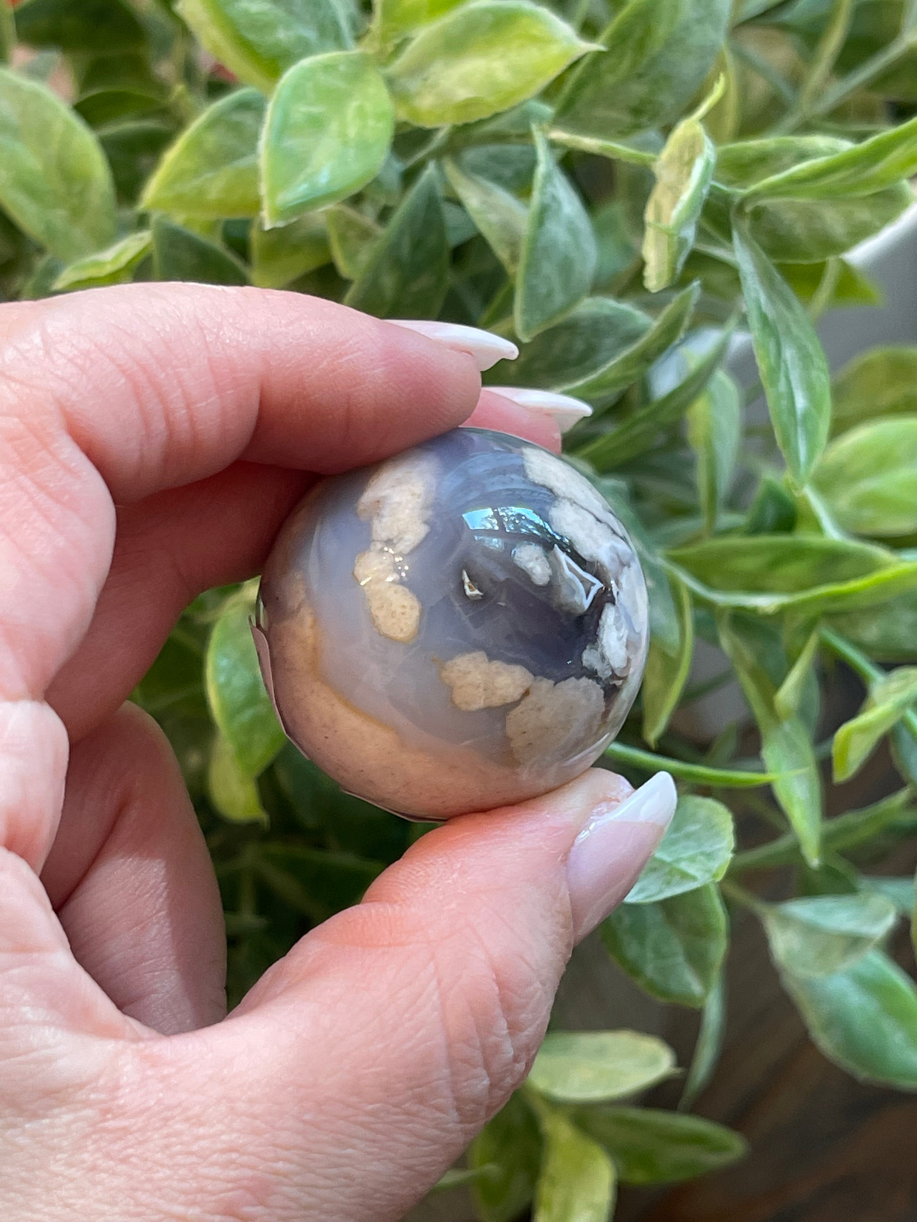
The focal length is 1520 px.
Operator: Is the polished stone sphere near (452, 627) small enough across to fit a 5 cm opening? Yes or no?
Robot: Yes
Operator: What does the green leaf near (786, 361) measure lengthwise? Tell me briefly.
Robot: around 3.0 cm
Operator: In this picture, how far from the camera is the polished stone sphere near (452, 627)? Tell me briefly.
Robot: Somewhere near 16.2 cm.
